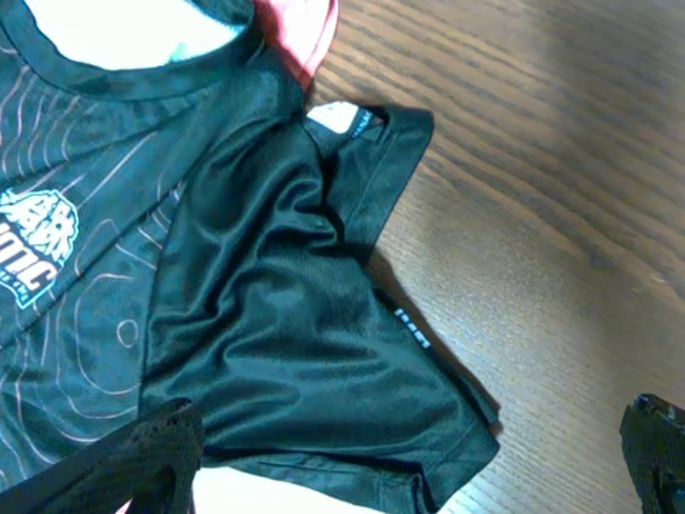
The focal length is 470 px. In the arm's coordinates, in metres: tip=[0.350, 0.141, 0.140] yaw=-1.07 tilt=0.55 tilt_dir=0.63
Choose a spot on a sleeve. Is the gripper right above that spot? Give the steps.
Sleeve: pixel (311, 329)
Where the gripper would land: (432, 350)
Gap right in the picture ≈ -0.064 m
Gap up in the picture ≈ 0.010 m
Picture right, in the arm's axes = (cos(yaw), sin(yaw)) = (cos(-1.07), sin(-1.07)) = (0.480, -0.877)
Picture up, in the arm's axes = (-sin(yaw), cos(yaw)) = (0.877, 0.480)
Move = gap right · picture right + gap up · picture up = -0.064 · (0.480, -0.877) + 0.010 · (0.877, 0.480) = (-0.022, 0.061) m
New position = tip + move = (0.350, 0.141) + (-0.022, 0.061) = (0.328, 0.202) m
Distance to move = √((-0.022)² + 0.061²) = 0.065 m
Lined up (within 0.02 m)? 0.065 ≥ 0.02, so no
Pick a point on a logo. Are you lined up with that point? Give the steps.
Logo: pixel (10, 243)
Where the gripper would land: (432, 350)
Gap right in the picture ≈ -0.227 m
Gap up in the picture ≈ 0.055 m
Picture right, in the arm's axes = (cos(yaw), sin(yaw)) = (cos(-1.07), sin(-1.07)) = (0.480, -0.877)
Picture up, in the arm's axes = (-sin(yaw), cos(yaw)) = (0.877, 0.480)
Move = gap right · picture right + gap up · picture up = -0.227 · (0.480, -0.877) + 0.055 · (0.877, 0.480) = (-0.061, 0.225) m
New position = tip + move = (0.350, 0.141) + (-0.061, 0.225) = (0.289, 0.366) m
Distance to move = √((-0.061)² + 0.225²) = 0.233 m
Lined up (within 0.02 m)? 0.233 ≥ 0.02, so no
